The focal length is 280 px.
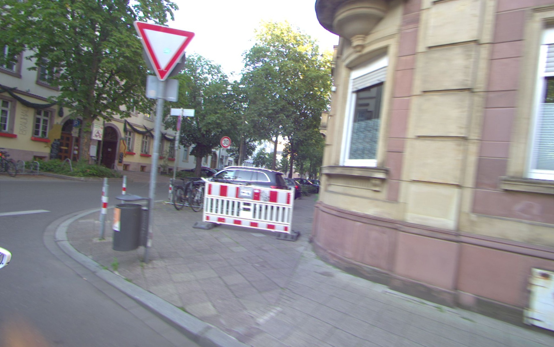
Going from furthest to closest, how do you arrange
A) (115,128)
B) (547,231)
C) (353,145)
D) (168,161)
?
(168,161), (115,128), (353,145), (547,231)

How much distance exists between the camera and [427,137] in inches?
156

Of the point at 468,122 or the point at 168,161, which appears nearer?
the point at 468,122

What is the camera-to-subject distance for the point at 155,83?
4.15 metres

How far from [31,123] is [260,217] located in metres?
18.8

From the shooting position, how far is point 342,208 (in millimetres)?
4906

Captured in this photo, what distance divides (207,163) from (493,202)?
41.9 m

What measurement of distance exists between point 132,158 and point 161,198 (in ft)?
60.0

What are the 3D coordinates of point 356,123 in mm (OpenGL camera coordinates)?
(1535, 1091, -5585)

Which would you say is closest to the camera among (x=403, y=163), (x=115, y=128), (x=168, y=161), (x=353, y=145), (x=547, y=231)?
(x=547, y=231)

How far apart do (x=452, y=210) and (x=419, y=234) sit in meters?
0.50

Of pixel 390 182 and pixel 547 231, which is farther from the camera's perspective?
pixel 390 182

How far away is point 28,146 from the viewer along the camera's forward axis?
61.0ft

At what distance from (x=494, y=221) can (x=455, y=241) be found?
0.51m

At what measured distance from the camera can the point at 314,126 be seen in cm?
2641

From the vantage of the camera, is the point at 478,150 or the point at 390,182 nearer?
the point at 478,150

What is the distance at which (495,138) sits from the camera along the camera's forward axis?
363 cm

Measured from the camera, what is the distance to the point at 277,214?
9945 mm

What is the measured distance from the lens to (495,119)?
12.0 ft

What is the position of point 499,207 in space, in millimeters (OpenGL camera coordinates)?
(2778, -321, -3585)

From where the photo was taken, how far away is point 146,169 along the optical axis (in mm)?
29971

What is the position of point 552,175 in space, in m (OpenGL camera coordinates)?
(3.34, 0.07, -3.47)

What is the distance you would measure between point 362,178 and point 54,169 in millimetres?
17576
